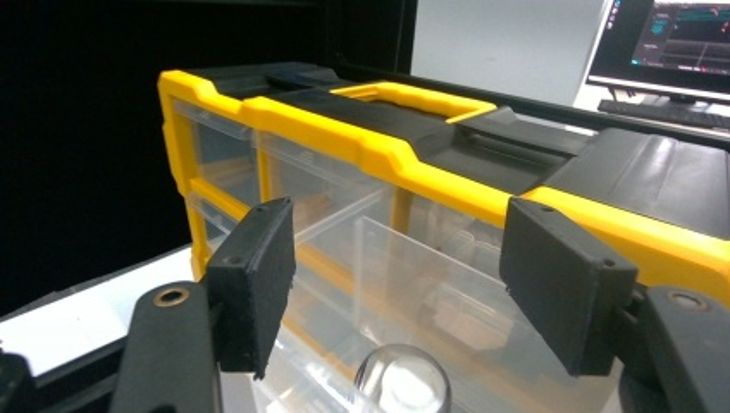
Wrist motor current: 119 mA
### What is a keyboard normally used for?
typing on a computer

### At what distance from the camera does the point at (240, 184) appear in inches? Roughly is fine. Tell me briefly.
The point at (240, 184) appears at a camera distance of 13 in.

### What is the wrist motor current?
119 mA

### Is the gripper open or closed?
open

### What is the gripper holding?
nothing visible

